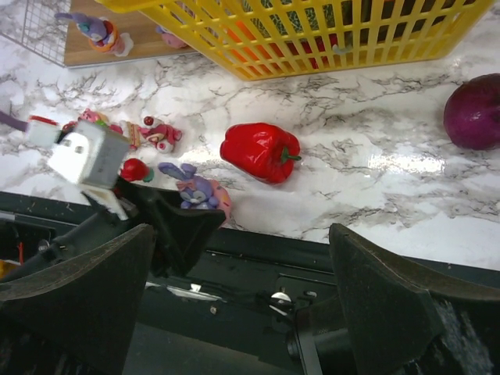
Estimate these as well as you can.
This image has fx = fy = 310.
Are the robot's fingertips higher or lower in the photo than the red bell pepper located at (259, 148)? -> The robot's fingertips are lower in the photo.
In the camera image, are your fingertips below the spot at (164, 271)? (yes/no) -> No.
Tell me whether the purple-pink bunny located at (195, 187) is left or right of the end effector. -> From what I can see, left.
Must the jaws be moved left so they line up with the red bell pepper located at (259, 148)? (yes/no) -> no
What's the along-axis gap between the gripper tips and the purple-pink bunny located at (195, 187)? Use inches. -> 5.3 inches or so.
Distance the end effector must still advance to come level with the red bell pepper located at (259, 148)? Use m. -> 0.177 meters or so.
